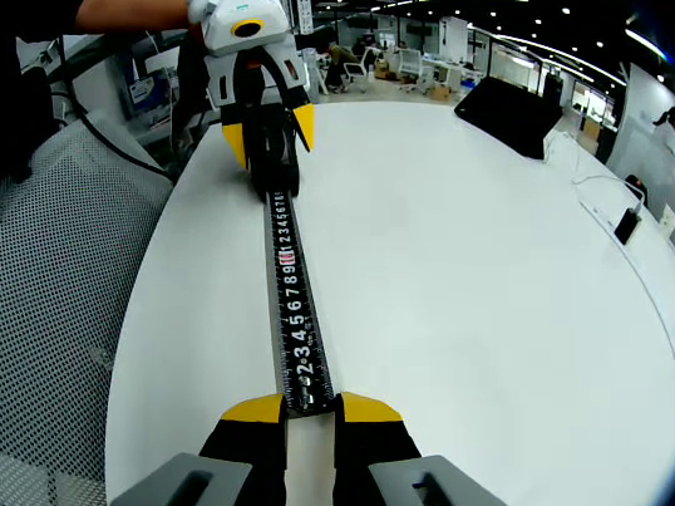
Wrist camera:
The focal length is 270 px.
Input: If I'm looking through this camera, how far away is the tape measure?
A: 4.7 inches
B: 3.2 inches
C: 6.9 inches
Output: A
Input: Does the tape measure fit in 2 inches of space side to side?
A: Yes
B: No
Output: A
